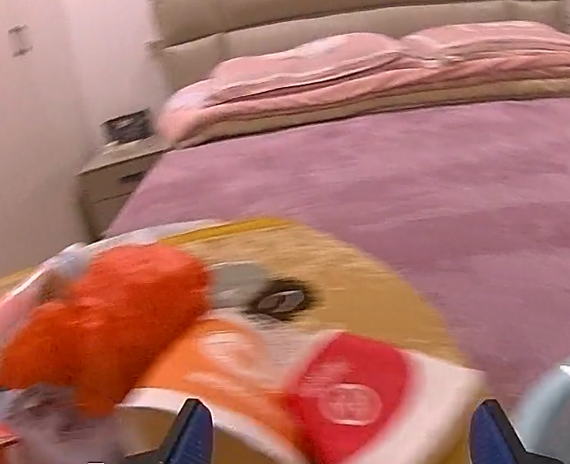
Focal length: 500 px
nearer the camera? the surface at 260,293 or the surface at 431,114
The surface at 260,293

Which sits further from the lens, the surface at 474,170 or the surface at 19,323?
The surface at 474,170

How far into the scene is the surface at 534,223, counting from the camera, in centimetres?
76.3 cm

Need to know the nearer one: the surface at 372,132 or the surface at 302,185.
The surface at 302,185

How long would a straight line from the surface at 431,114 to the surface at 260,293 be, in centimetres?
129.7 cm

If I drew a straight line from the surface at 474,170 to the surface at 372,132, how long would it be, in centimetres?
43.7 cm

